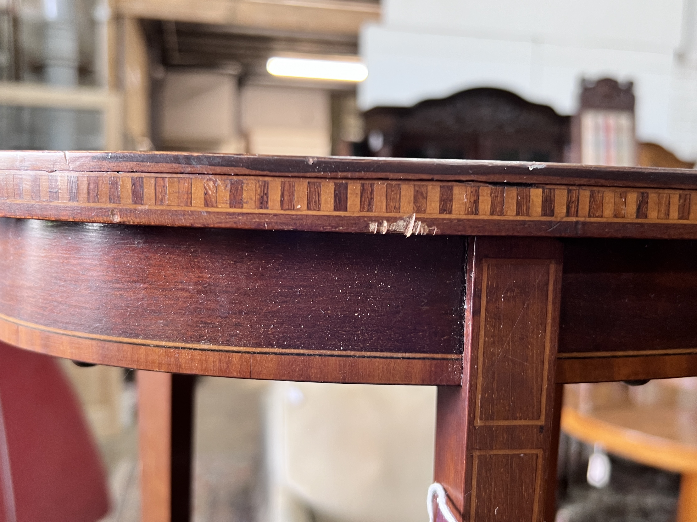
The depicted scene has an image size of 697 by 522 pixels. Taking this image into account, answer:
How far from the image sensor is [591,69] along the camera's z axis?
2574mm

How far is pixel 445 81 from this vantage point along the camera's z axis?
8.18 ft

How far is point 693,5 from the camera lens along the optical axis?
2.60 metres

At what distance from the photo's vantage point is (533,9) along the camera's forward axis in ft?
8.34

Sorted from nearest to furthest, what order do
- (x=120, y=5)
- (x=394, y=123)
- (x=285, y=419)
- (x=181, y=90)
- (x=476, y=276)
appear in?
1. (x=476, y=276)
2. (x=285, y=419)
3. (x=394, y=123)
4. (x=120, y=5)
5. (x=181, y=90)

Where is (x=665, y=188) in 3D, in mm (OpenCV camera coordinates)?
(138, -32, 234)

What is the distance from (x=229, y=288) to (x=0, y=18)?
217cm

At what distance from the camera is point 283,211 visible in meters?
0.22

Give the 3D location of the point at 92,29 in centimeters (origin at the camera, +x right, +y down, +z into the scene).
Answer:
(-119, -108, 250)

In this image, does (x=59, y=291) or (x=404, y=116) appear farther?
(x=404, y=116)

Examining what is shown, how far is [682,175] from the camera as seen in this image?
235 millimetres

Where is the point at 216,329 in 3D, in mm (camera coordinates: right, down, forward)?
(-60, 31, 244)

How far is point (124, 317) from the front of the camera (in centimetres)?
25

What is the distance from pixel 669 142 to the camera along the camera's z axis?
8.78 ft

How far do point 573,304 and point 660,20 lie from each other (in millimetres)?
2989

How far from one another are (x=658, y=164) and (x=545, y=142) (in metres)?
0.50

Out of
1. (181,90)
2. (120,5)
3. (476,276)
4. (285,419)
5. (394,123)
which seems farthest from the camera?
(181,90)

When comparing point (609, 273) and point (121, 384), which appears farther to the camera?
point (121, 384)

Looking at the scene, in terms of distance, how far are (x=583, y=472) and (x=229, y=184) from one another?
1619 mm

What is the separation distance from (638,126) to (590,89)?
116cm

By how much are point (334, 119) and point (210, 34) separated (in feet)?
5.52

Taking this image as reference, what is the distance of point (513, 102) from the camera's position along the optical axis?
2.04 meters

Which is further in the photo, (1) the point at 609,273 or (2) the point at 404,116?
(2) the point at 404,116
